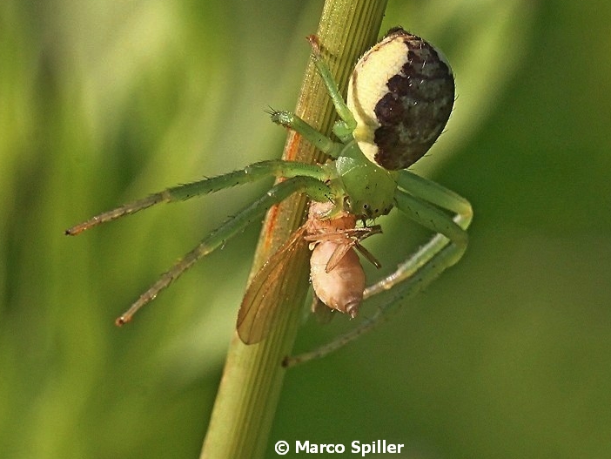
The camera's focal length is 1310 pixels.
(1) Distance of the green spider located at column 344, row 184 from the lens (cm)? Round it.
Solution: 4
